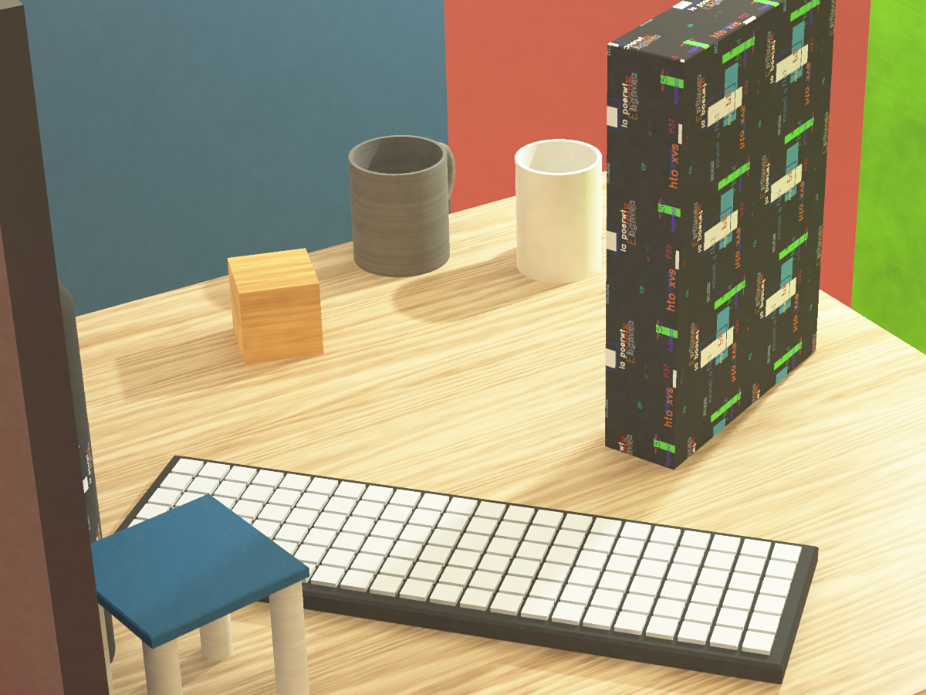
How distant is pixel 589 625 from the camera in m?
1.35

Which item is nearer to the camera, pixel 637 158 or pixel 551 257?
pixel 637 158

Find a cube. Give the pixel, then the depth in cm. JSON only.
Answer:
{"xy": [275, 306], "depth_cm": 164.9}

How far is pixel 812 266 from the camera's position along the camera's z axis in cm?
161.6

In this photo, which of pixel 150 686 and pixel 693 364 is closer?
pixel 150 686

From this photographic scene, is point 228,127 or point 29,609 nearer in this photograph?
point 29,609

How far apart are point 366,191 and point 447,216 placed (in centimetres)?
7.2

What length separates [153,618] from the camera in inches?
47.81

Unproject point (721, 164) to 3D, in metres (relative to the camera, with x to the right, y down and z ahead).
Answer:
(0.165, -0.117, 1.460)

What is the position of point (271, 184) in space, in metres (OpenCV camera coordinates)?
(-0.182, -0.155, 2.166)

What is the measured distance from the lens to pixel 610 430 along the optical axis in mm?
1543

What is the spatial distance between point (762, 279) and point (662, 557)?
0.24m

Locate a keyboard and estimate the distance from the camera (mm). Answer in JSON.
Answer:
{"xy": [518, 568], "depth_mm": 1398}

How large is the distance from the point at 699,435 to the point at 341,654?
32.2 cm

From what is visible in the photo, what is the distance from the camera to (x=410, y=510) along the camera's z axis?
1458 millimetres

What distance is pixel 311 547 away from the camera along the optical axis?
1.42m

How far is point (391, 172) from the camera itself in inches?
71.58

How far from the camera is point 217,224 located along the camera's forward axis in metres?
2.15

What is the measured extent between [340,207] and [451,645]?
36.24 inches
